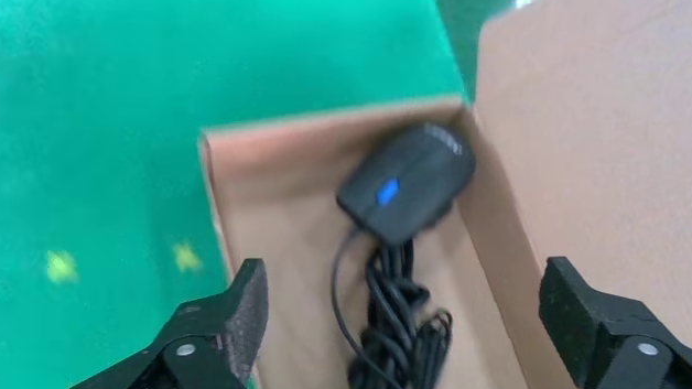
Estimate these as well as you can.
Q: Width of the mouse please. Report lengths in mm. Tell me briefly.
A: Around 62 mm across.
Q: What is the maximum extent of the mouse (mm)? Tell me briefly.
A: Maybe 88 mm.
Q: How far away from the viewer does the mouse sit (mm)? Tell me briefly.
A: Somewhere near 310 mm.
